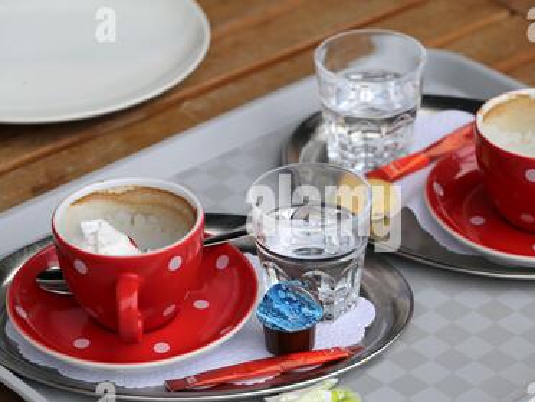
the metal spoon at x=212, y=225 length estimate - 126 millimetres
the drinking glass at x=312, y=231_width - 68 millimetres
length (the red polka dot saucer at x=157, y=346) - 133 millimetres
